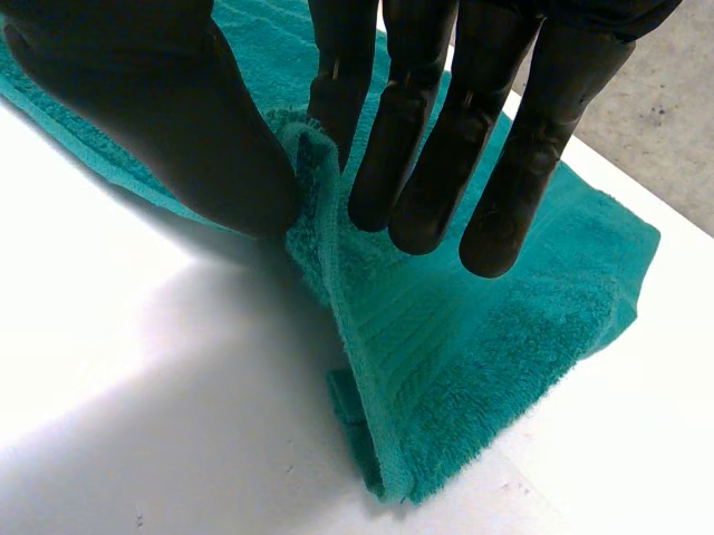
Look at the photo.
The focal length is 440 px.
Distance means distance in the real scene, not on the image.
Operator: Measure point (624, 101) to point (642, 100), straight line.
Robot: 1.9 cm
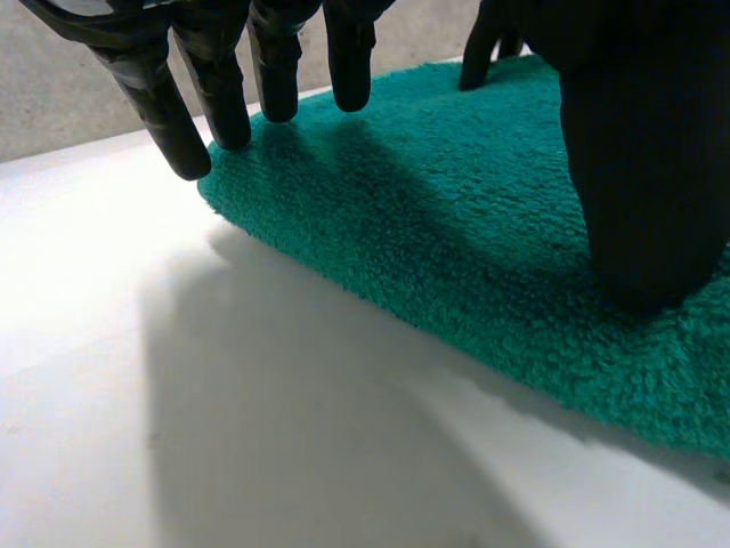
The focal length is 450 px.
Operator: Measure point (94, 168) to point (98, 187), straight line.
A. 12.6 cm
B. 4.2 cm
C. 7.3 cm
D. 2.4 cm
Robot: C.
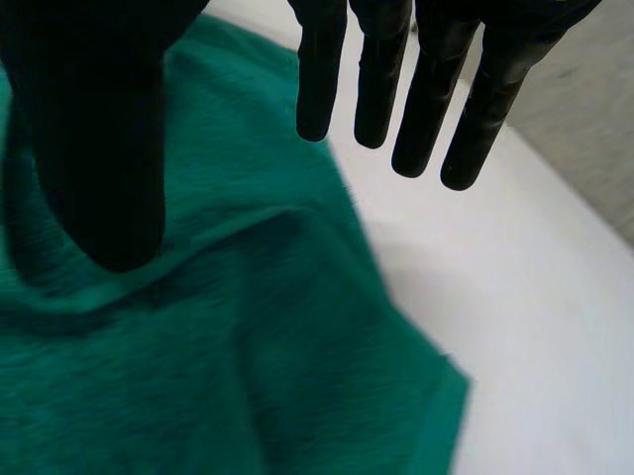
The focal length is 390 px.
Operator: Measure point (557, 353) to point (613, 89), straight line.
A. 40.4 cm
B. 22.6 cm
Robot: A.
